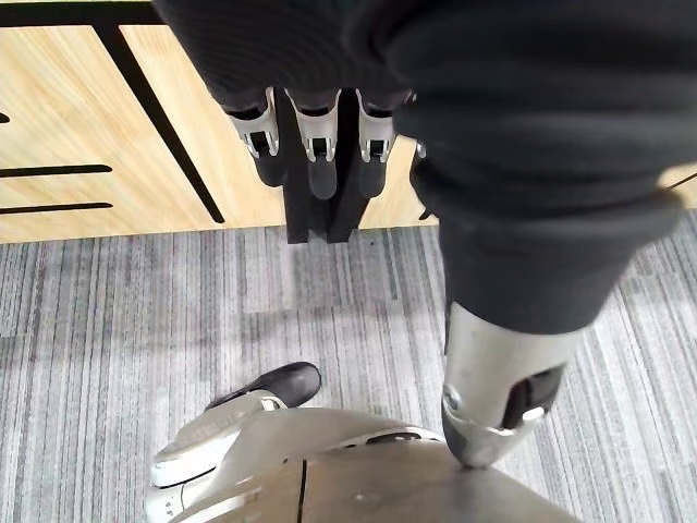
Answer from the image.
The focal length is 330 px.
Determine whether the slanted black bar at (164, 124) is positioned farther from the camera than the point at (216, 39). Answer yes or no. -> Yes.
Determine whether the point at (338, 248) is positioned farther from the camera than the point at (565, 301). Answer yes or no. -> Yes.
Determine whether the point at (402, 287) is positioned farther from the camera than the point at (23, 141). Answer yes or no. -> Yes.
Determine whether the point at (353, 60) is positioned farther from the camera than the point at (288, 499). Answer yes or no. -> No.
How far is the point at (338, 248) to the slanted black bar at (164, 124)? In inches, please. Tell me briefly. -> Estimated: 17.9 in.
